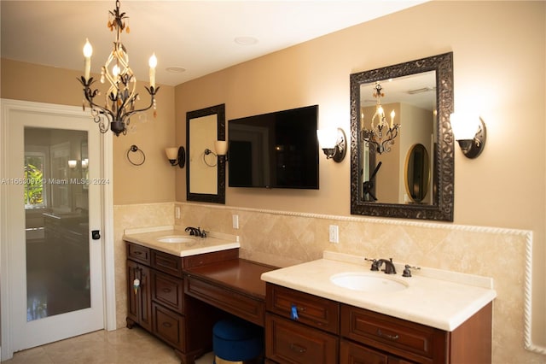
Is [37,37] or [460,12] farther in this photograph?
[37,37]

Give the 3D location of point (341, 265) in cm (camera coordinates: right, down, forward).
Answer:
(46, 56, 259)

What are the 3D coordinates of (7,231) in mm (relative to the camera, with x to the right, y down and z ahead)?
(-2344, 433, 3410)

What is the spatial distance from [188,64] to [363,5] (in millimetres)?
1803

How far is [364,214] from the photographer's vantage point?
2.60 m

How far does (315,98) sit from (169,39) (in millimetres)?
1194

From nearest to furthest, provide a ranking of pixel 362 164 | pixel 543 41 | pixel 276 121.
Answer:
pixel 543 41 → pixel 362 164 → pixel 276 121

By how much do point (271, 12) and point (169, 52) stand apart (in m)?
1.16

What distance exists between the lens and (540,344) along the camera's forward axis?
1908 millimetres

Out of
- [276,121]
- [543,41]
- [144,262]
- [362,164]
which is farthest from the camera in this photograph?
[144,262]

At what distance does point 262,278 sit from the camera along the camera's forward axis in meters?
2.36

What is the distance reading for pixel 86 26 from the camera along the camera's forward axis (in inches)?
106

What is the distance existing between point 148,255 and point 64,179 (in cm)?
112

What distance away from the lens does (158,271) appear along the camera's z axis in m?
3.49

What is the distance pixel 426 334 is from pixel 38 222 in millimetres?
3463

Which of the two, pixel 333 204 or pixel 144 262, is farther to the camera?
pixel 144 262

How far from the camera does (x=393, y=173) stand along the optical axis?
2453 millimetres

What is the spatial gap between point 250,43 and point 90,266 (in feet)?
8.82

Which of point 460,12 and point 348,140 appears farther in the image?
point 348,140

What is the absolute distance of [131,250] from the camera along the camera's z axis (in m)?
3.92

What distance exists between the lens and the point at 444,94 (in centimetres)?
220

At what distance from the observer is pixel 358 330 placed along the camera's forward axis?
6.22ft

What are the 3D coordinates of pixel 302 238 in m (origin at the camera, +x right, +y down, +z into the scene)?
(0.23, 0.44, 2.98)
